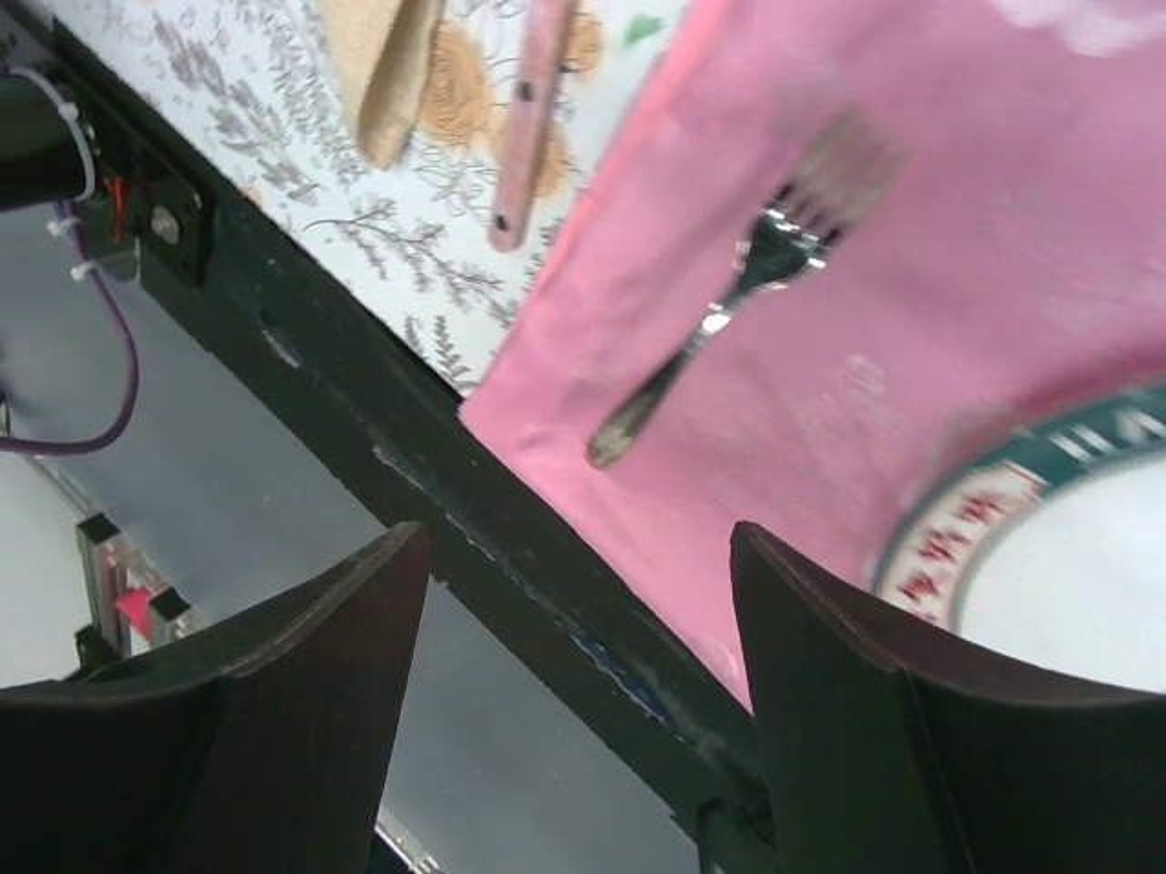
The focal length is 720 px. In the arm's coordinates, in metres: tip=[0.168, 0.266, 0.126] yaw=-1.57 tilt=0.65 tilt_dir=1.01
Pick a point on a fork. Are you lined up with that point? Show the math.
Fork: at (746, 290)
Spot straight below the gripper: (767, 356)
Gap right in the image ≈ -0.009 m
Gap up in the image ≈ 0.020 m
Image right, in the arm's axes = (cos(yaw), sin(yaw)) = (cos(-1.57), sin(-1.57)) = (0.001, -1.000)
Image up, in the arm's axes = (-sin(yaw), cos(yaw)) = (1.000, 0.001)
Move = gap right * image right + gap up * image up = -0.009 * (0.001, -1.000) + 0.020 * (1.000, 0.001) = (0.020, 0.009) m
Goal = tip + move = (0.168, 0.266) + (0.020, 0.009) = (0.188, 0.275) m
Distance to move = sqrt(0.020^2 + 0.009^2) = 0.022 m
Lined up (within 0.02 m)? 0.022 >= 0.02, so no
